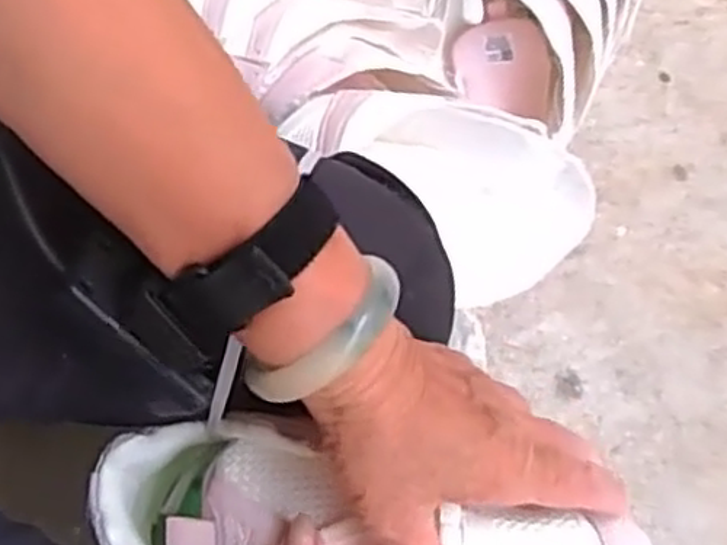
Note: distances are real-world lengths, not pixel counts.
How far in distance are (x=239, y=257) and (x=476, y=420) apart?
0.378 ft

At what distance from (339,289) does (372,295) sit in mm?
14

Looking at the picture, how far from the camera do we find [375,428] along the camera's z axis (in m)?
0.318

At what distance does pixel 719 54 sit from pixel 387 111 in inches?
19.24

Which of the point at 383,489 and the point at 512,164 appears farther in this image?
the point at 512,164

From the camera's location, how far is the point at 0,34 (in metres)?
0.243

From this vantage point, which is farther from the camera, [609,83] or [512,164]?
[609,83]

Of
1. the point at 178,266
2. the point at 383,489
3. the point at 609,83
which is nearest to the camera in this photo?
the point at 178,266

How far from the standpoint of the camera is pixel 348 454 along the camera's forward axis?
0.327 m

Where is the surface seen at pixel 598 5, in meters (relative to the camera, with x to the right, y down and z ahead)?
(0.189, -0.219, 0.740)

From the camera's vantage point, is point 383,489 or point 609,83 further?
point 609,83

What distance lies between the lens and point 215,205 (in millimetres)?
278

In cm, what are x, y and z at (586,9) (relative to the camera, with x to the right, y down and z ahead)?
(18.0, -21.7, 74.1)

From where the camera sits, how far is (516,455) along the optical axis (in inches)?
13.61

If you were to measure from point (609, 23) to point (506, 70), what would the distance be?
0.291 ft

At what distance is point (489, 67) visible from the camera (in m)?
0.775

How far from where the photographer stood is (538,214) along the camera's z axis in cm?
62.1

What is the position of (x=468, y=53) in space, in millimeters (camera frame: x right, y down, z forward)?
(90, -191, 777)

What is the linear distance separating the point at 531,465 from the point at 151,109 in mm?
194

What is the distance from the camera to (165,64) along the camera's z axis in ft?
0.836

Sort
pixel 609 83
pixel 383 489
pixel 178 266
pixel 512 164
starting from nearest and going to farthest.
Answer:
pixel 178 266 → pixel 383 489 → pixel 512 164 → pixel 609 83

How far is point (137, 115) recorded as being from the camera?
0.258m

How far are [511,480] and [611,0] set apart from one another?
0.521 m
